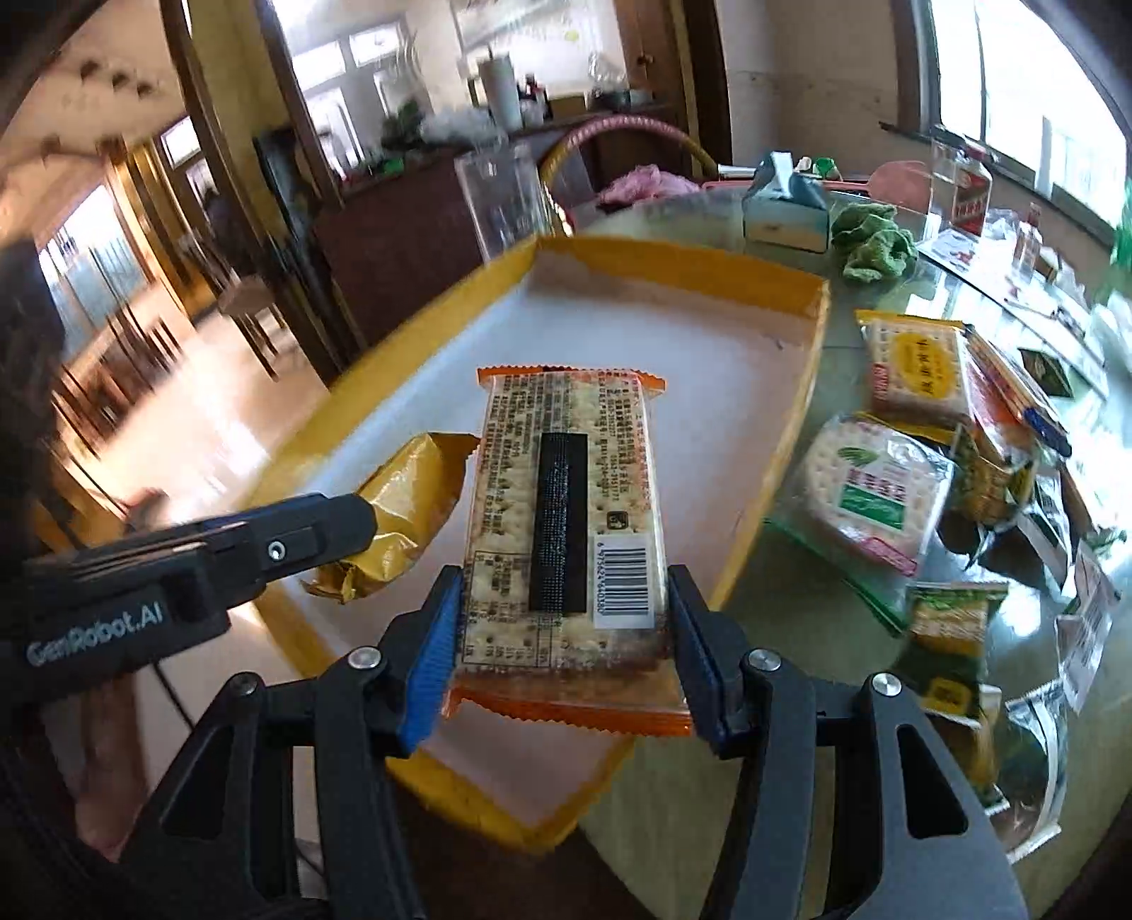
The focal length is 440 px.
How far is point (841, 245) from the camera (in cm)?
32.8
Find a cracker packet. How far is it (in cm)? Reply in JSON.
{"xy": [564, 624], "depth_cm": 10.0}
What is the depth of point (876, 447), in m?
0.168
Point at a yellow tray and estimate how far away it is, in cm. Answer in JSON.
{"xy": [733, 330], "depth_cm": 25.2}
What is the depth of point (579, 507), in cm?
11.7
